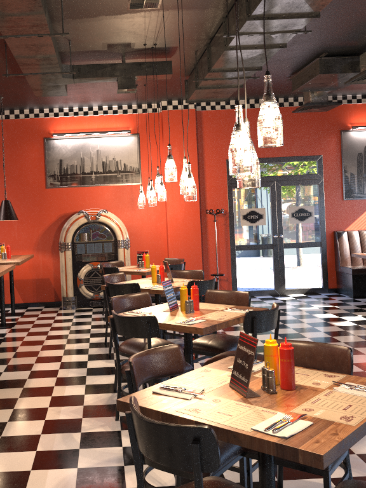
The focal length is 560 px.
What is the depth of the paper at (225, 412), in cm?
233.4
